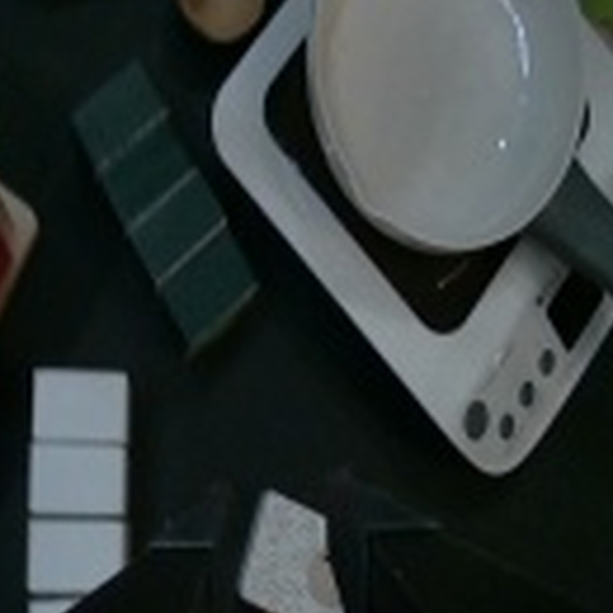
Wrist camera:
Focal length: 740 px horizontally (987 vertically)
> what depth is the white pan at (450, 63) at
Report lengths in inches.
The picture puts the white pan at (450, 63) at a depth of 13.3 in.
> Which object lies further away from the lens, pixel (87, 35) or pixel (101, 473)?
Between pixel (101, 473) and pixel (87, 35), the one that lies farther from the camera is pixel (87, 35).
> How far does pixel (68, 308) lie from the point of view of this shot (inches)?
The camera is separated from pixel (68, 308) by 12.7 in.
> What's the camera's distance to pixel (35, 63) (inches)?
The distance between the lens and pixel (35, 63) is 13.3 in.
> Based on this photo, what's the distance between pixel (87, 35) and the white pan at (450, 63) (inches)?
Pixel (87, 35) and the white pan at (450, 63) sit about 6.5 in from each other.
> From the camera's point of view, is pixel (591, 539) more than 9 in away? Return a boolean.
True
> Calculate the distance from pixel (591, 539) to pixel (440, 16). Report lengths in inches.
The distance separating pixel (591, 539) and pixel (440, 16) is roughly 7.7 in.
> What is the depth value of pixel (134, 139) (inches)?
The camera is separated from pixel (134, 139) by 12.3 in.
